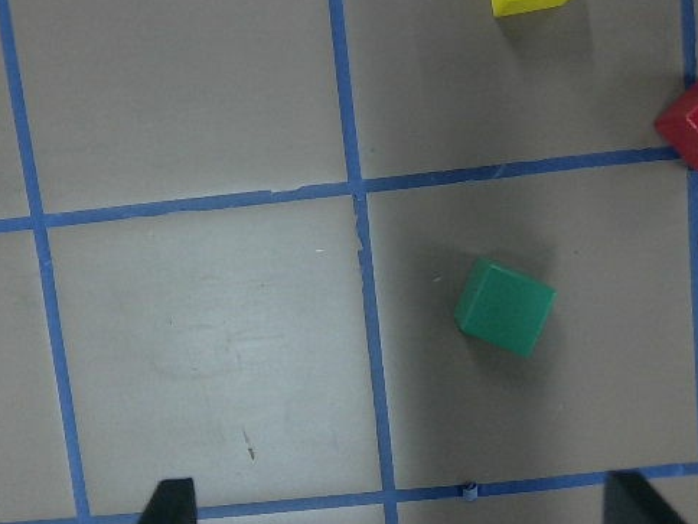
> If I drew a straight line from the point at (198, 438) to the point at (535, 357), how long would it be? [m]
~0.263 m
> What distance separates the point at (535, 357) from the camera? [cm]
Looks like 50.1 cm.
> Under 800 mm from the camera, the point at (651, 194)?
yes
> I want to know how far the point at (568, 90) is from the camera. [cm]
About 47.4 cm.
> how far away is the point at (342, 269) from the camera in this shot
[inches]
19.5 in.
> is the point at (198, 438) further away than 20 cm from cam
yes
